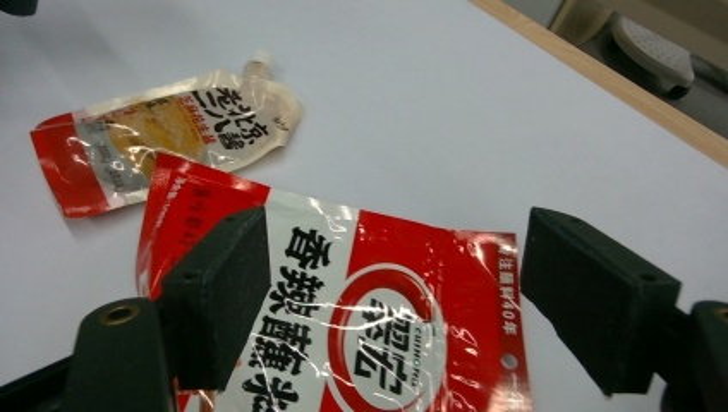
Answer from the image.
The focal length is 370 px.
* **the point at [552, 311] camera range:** 8.8 centimetres
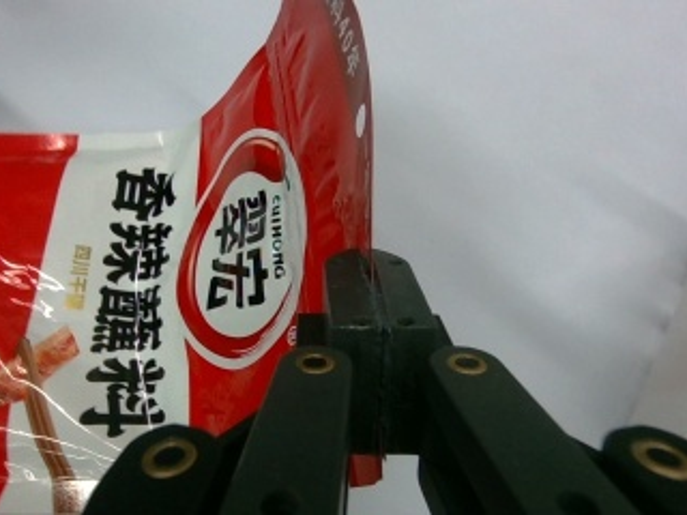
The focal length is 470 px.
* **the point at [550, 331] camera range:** 19.5 centimetres
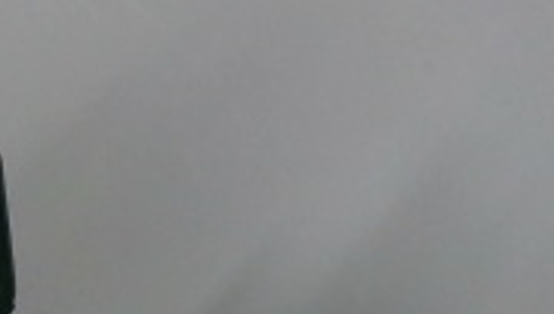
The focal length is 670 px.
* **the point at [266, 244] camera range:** 14.6 centimetres
